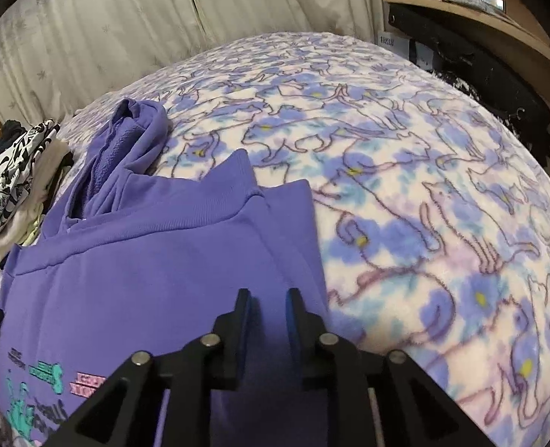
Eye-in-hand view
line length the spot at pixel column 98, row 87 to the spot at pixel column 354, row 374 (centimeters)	152.1
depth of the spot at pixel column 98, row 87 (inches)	32.9
